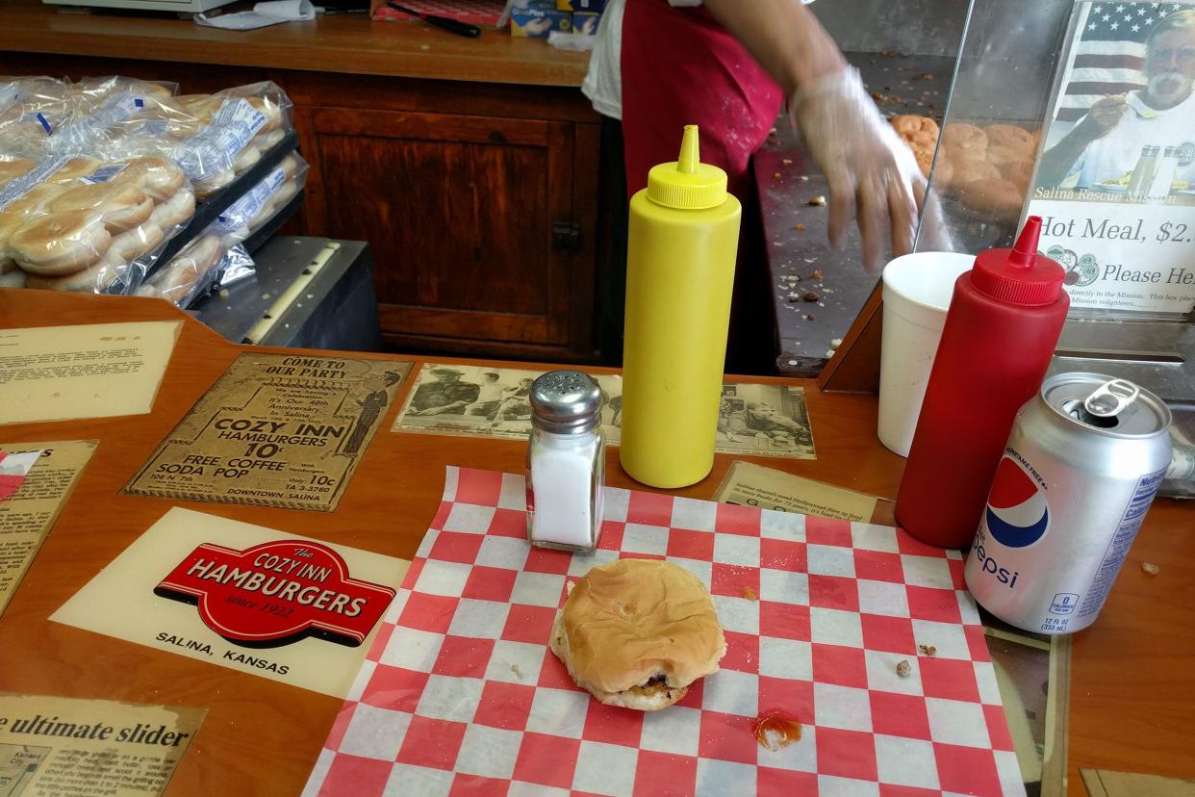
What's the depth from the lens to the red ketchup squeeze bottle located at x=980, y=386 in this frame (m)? Roughly 0.596 m
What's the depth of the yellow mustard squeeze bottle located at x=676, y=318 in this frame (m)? Roughly 0.630 m
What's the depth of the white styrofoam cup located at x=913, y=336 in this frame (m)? Roughly 0.671 m
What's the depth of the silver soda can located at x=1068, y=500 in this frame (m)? Roughly 0.540 m
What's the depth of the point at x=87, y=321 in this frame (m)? Roughly 0.843 m
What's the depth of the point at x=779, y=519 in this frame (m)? Roughly 0.659 m
